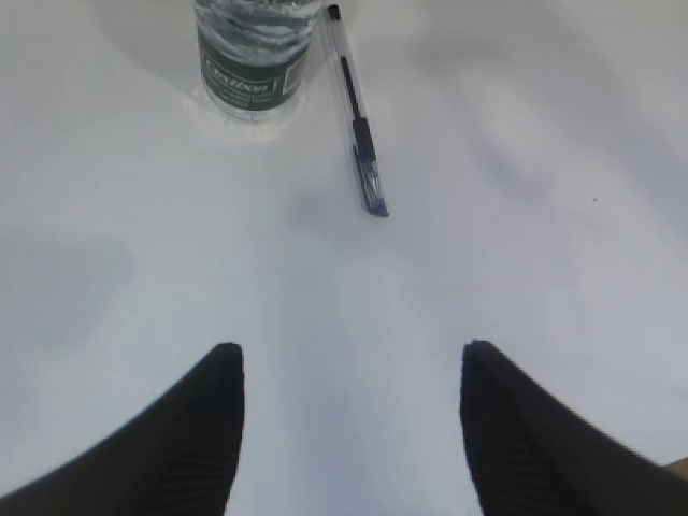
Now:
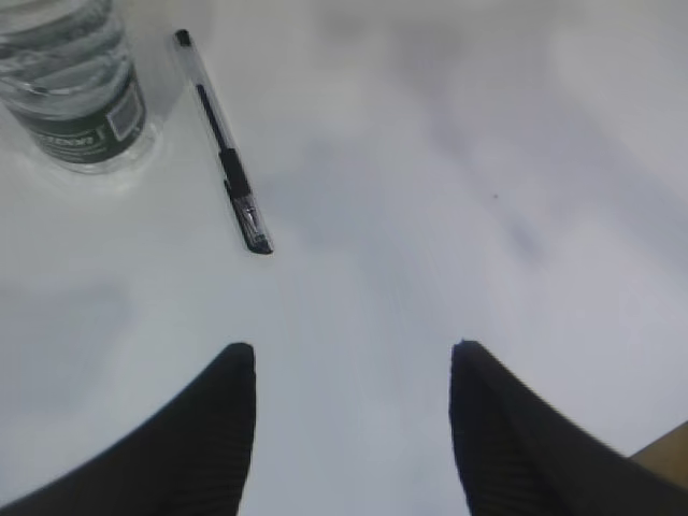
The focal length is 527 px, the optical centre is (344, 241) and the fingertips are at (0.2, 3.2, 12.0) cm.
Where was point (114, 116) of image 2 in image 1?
[290, 71]
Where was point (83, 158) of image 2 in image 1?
[248, 105]
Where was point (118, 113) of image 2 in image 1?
[292, 70]
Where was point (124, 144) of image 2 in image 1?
[282, 99]
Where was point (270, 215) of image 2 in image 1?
[389, 183]
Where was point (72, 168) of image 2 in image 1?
[232, 112]
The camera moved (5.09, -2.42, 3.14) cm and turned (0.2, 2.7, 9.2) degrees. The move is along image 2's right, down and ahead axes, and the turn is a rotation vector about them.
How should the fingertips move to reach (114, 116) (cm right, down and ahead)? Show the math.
Same point in image 1: (290, 71)
Lens distortion: small
With the camera's turn undone = (290, 71) rotated by (-0.2, -2.7, -9.2) degrees = (238, 85)
Parallax in x = 238 − 114 = 124 px
Pixels from centre = 238 − 344 = -106 px
Depth = (focal length × move right − pixels from centre × move ahead) / parallax = (527 × 5.09 − (-106) × 3.14) / 124 = (2682.43 − (-332.84)) / 124 = 3015.27 / 124 = 24.3 cm
Right of the camera = (x − centre x) × depth / focal length = (114 − 344) × 24.3 / 527 = -10.6 cm
Down from the camera = (y − centre y) × depth / focal length = (116 − 241) × 24.3 / 527 = -5.8 cm
From the fingertips = (right, down, depth) − fingertips = (-10.6, -5.8, 24.3) − (0.2, 3.2, 12.0) = (-10.8, -9.0, 12.3) cm
Between the fingers? no
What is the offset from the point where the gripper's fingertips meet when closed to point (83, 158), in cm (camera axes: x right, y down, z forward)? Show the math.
Same point in image 1: (248, 105)
Lens distortion: small
With the camera's turn undone = (248, 105) rotated by (-0.2, -2.7, -9.2) degrees = (202, 125)
Parallax in x = 202 − 83 = 119 px
Pixels from centre = 202 − 344 = -142 px
Depth = (focal length × move right − pixels from centre × move ahead) / parallax = (527 × 5.09 − (-142) × 3.14) / 119 = (2682.43 − (-445.88)) / 119 = 3128.31 / 119 = 26.3 cm
Right of the camera = (x − centre x) × depth / focal length = (83 − 344) × 26.3 / 527 = -13.0 cm
Down from the camera = (y − centre y) × depth / focal length = (158 − 241) × 26.3 / 527 = -4.1 cm
From the fingertips = (right, down, depth) − fingertips = (-13.0, -4.1, 26.3) − (0.2, 3.2, 12.0) = (-13.2, -7.3, 14.3) cm
Between the fingers? no
